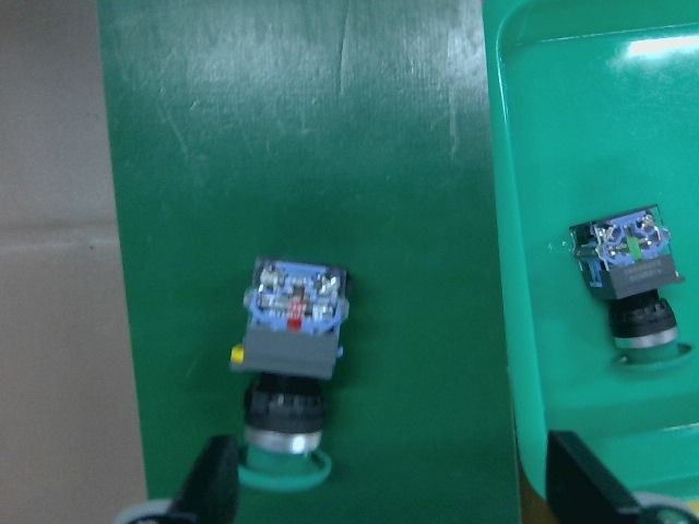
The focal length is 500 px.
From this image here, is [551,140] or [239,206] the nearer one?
[239,206]

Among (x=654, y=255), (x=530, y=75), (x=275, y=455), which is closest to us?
(x=275, y=455)

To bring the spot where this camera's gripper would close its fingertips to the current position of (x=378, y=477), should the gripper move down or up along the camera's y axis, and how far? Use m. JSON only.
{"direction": "down", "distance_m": 0.027}

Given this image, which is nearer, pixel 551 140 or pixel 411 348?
pixel 411 348

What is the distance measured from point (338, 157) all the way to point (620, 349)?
0.19 metres

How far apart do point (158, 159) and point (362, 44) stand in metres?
0.09

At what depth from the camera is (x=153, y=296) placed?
19.5 cm

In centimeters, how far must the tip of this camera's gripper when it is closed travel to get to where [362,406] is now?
4.1

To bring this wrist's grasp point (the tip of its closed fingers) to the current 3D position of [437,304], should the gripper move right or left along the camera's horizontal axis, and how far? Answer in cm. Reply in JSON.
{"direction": "right", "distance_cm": 2.1}

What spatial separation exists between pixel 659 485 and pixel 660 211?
140mm

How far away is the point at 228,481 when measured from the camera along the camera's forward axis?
13.5 cm

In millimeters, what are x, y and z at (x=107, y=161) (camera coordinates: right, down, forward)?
(-130, -51, 264)

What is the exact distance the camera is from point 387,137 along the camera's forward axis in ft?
0.64

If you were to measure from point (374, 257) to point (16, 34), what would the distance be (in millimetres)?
227

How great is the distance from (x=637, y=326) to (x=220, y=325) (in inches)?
7.77

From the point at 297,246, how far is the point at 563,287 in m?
0.15

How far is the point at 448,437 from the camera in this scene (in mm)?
201

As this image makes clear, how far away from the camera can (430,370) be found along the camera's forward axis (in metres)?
0.20

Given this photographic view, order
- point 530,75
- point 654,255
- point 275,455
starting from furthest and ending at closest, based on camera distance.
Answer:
point 530,75 > point 654,255 > point 275,455

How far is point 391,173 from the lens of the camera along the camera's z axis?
0.20 m

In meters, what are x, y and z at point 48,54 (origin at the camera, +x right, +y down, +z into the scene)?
(-0.160, -0.107, 0.261)

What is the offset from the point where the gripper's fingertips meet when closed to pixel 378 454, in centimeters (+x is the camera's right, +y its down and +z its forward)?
(-0.2, 1.8, 4.1)

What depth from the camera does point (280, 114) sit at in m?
0.19

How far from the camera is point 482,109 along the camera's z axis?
197 mm

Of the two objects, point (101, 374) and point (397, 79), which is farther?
point (101, 374)

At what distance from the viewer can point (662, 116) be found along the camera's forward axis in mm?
269

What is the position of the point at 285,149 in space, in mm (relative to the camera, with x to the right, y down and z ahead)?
(-27, -42, 195)
